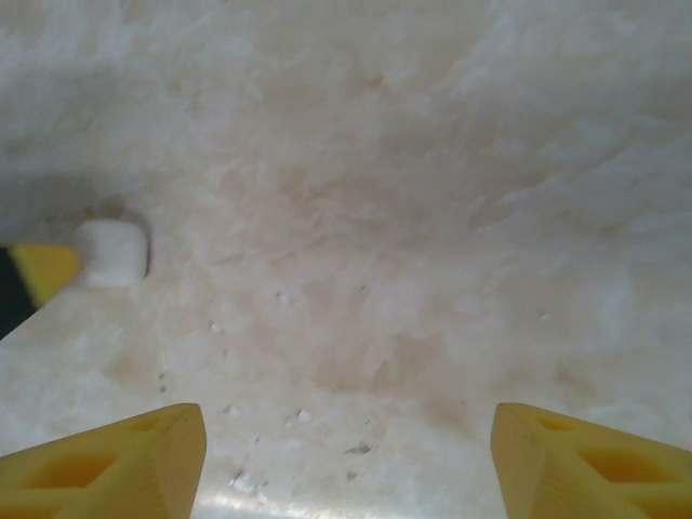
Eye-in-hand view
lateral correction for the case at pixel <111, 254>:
Left.
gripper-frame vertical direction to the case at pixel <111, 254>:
Down.
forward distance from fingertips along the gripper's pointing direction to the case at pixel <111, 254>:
19.3 cm.
